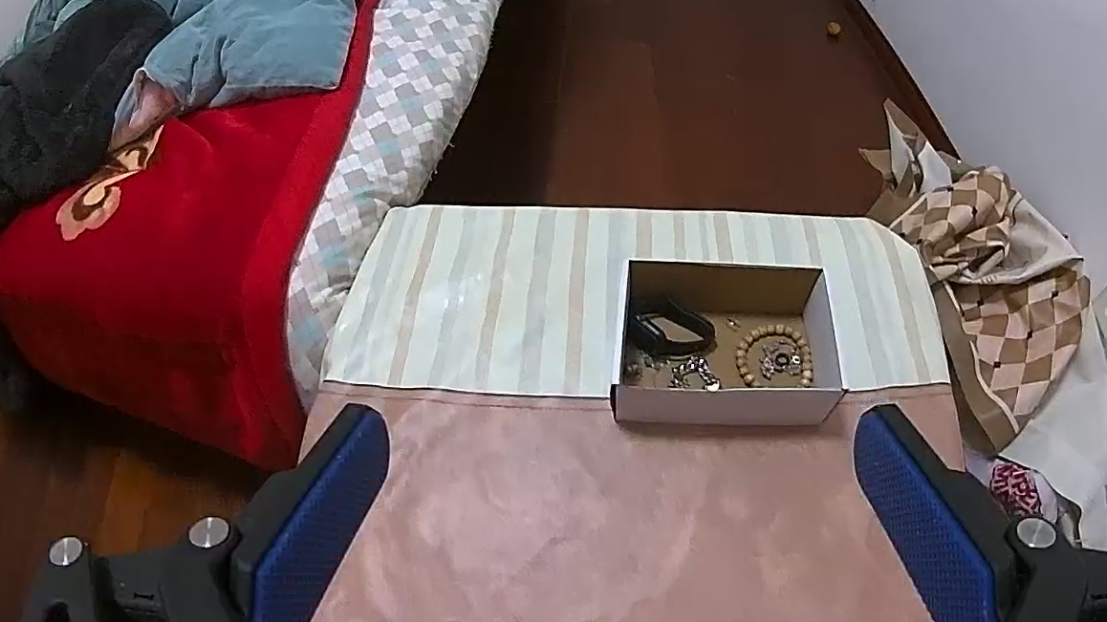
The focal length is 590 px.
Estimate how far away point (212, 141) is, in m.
0.63
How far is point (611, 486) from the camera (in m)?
0.43
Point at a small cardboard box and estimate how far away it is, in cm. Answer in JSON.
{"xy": [754, 296], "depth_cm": 52.1}
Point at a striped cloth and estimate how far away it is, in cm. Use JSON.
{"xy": [472, 300], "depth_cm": 54.9}
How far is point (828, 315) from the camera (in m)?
0.47
